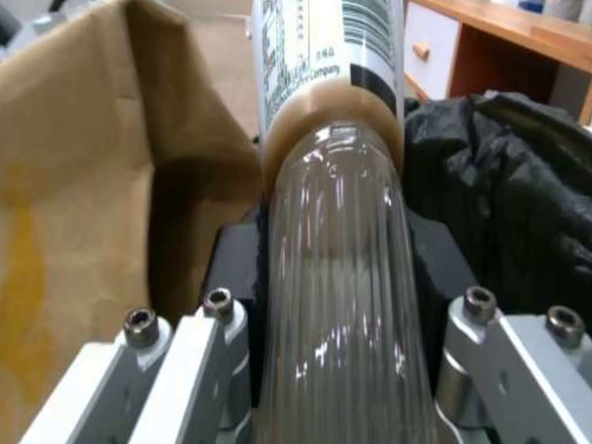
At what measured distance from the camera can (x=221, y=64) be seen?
84.45 inches

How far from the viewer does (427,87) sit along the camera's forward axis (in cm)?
125.5

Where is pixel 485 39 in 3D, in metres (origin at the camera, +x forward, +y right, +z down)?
(1.071, 0.520, -0.379)

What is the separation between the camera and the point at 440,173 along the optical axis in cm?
17.8

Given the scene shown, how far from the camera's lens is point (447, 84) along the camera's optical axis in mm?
1120

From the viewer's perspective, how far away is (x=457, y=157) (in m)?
0.169

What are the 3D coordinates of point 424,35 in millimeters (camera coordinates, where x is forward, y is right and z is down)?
(1294, 426, -465)

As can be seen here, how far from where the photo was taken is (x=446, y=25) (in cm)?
114.0

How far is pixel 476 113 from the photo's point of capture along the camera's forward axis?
16.2 cm

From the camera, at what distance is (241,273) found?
0.098 meters

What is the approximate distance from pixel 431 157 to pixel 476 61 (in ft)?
3.512

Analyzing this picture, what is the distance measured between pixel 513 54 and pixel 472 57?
0.104 meters

